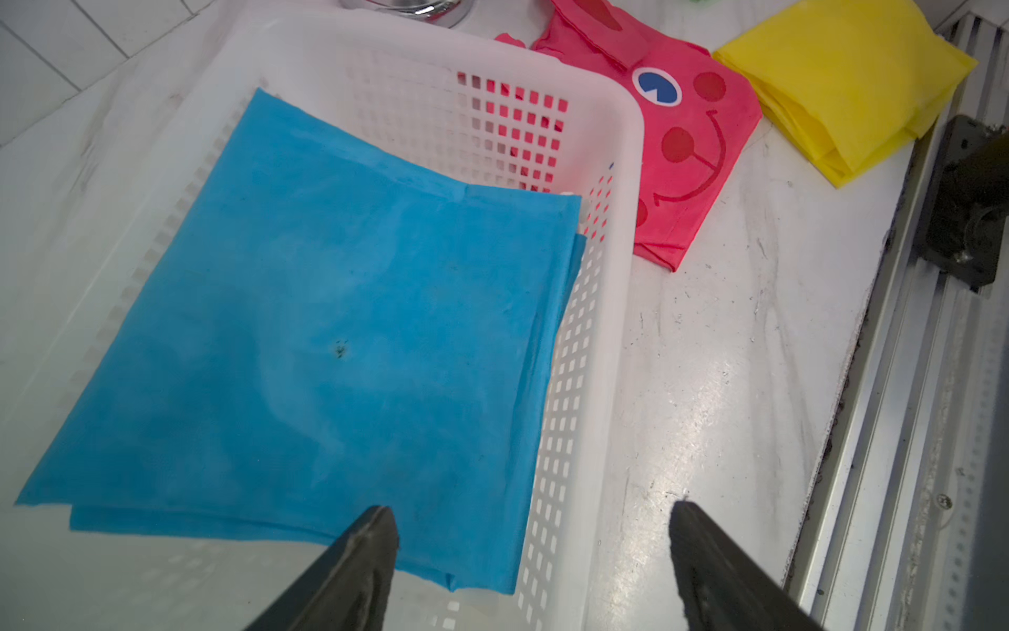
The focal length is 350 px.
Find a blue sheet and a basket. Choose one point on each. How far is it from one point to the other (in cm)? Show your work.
Blue sheet: at (323, 371), depth ~ 20.3 cm
Basket: at (478, 108), depth ~ 25.3 cm
Gap across the image ~ 18.9 cm
Depth gap = 25.3 - 20.3 = 5.0 cm
Total distance = sqrt(gap across the image**2 + depth gap**2) = sqrt(18.9**2 + 5.0**2) = 19.6 cm
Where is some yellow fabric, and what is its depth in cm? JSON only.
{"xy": [853, 73], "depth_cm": 36.4}
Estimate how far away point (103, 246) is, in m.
0.18
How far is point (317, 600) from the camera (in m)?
0.06
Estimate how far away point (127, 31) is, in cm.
33.3
